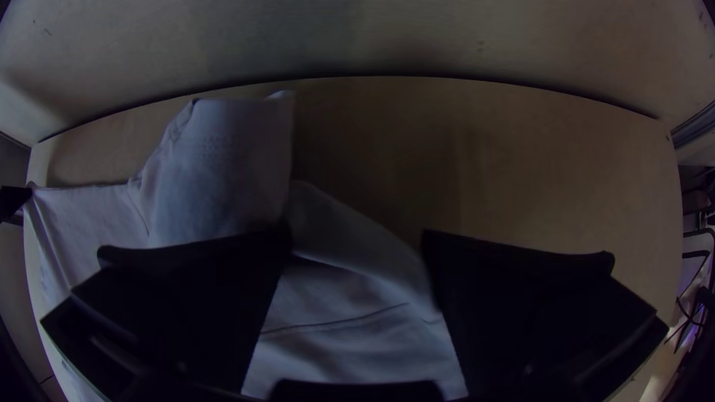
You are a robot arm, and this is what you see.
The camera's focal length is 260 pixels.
Question: distance camera point column 313, row 120
Measure in cm.
Answer: 13.9 cm

Question: Tell me how far it is between point column 508, row 121 and point column 522, row 58. Measure in cm.
Answer: 4.8 cm

Question: Estimate how far from the lens point column 465, row 132 is. Measure in cm.
Answer: 13.1 cm

Question: Length of the straight line joining point column 363, row 56 and point column 313, row 120 (cm)?
Answer: 5.1 cm

Question: How far off is point column 508, row 121 from whoever took this picture (cm)?
Answer: 13.1 cm

Question: What's the distance to point column 293, row 90 from the camera position (cm)?
Answer: 14.6 cm

